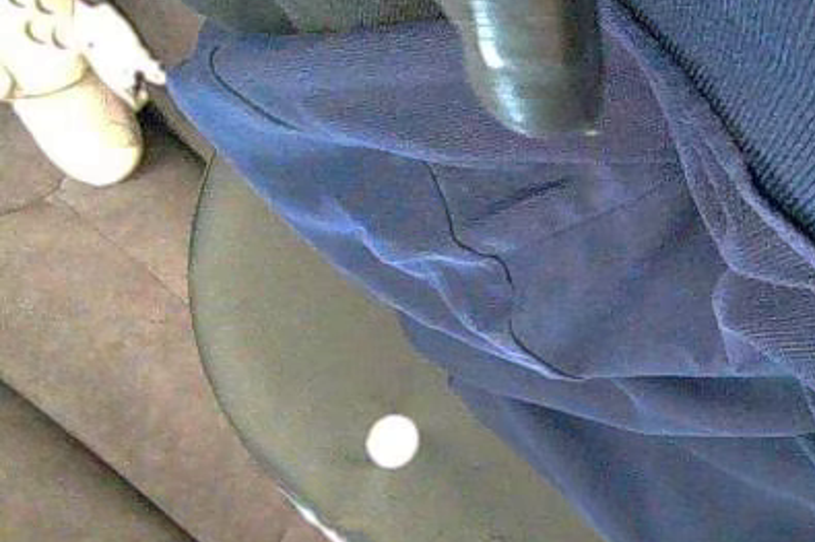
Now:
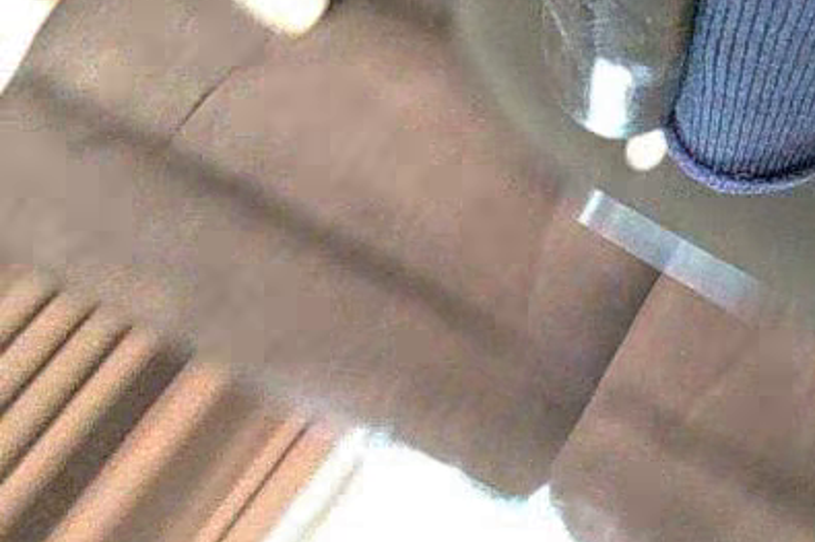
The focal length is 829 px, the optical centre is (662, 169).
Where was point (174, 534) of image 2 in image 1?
out of view
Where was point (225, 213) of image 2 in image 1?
out of view
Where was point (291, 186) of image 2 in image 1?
[22, 362]
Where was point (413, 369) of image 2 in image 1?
out of view
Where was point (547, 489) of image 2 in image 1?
out of view
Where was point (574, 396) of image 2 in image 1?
out of view
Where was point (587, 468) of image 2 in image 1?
out of view
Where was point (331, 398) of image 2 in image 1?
out of view
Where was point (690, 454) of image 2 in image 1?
out of view
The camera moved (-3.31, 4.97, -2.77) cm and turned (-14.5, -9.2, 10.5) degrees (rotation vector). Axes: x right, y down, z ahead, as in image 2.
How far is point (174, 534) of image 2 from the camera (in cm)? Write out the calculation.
Match in image 1: out of view, so can't triangulate
Depth by eye ≈ 110.4 cm
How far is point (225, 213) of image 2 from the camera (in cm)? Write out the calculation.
Match in image 1: out of view, so can't triangulate
Depth by eye ≈ 91.6 cm
